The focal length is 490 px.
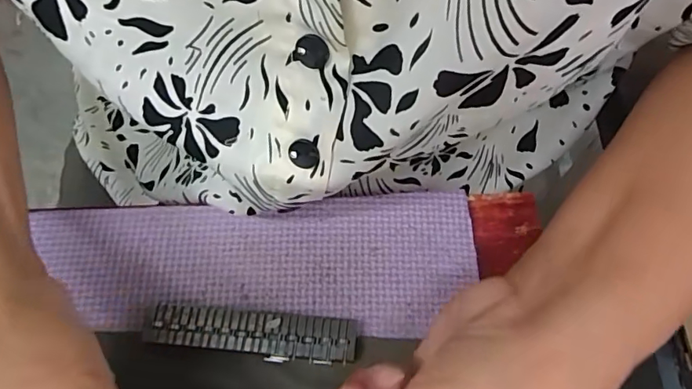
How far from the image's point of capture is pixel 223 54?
188 millimetres

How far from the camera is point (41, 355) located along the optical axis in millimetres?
136

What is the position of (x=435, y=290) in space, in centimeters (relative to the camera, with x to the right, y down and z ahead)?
(4.6, 5.0, 25.1)

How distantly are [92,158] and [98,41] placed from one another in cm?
22.0

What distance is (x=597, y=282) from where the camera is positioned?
15.2cm

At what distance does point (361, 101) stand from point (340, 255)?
0.103 m

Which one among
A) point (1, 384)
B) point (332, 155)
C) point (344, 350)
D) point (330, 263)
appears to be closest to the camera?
point (1, 384)

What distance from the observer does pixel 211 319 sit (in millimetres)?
233

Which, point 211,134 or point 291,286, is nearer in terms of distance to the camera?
point 211,134

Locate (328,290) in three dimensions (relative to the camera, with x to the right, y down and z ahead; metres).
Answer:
(-0.009, 0.049, 0.250)

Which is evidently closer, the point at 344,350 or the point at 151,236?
the point at 344,350

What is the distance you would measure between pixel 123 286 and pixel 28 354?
0.386 feet

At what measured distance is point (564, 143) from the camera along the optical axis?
28.3cm

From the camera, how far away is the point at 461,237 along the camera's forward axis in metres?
0.261

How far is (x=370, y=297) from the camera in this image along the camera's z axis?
249 mm

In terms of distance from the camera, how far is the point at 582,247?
0.166 m

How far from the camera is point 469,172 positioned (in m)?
0.305

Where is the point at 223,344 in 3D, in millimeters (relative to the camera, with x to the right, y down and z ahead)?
(-56, 69, 228)

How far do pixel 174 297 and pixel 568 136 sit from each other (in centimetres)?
23.5

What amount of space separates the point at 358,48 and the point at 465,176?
162 millimetres

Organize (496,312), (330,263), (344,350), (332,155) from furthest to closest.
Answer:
(330,263) > (344,350) > (332,155) > (496,312)

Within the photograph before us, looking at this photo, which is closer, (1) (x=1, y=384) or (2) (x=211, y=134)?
(1) (x=1, y=384)

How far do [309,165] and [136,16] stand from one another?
0.277 feet
